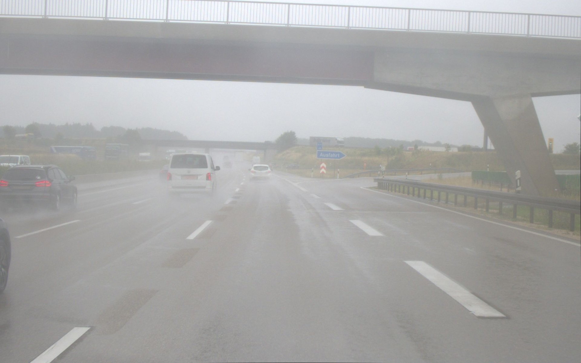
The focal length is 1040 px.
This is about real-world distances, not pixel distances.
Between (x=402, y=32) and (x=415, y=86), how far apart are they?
9.10 ft

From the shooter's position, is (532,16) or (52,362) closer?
(52,362)

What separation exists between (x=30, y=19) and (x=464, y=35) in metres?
17.8

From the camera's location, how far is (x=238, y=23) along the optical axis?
42.3 metres

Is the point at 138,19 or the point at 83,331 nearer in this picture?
the point at 83,331

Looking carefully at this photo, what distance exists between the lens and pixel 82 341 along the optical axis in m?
8.90

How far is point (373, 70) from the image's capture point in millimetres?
43715

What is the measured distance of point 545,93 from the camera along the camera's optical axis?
43911 millimetres

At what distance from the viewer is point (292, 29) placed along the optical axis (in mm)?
42298

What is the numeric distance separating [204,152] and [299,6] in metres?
7.20

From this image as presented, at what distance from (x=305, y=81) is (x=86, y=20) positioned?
33.6 feet

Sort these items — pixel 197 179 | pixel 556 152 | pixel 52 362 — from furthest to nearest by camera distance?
pixel 556 152 → pixel 197 179 → pixel 52 362

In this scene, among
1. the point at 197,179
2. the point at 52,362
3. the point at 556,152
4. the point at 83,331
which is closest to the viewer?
the point at 52,362

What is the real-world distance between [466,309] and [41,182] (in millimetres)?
20405

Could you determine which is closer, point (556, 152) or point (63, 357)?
point (63, 357)

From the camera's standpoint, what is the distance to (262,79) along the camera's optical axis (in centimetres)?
4667

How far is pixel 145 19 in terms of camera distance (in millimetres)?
42248

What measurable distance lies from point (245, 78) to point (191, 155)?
7.42 metres

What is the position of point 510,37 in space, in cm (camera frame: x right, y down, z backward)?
(909, -569, -4242)

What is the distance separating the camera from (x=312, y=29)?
42349mm

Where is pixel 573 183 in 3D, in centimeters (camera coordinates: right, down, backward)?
(1256, 25, -4577)

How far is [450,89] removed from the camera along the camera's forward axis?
43939 millimetres

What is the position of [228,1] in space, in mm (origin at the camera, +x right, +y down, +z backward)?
(-2469, -7163, -42308)
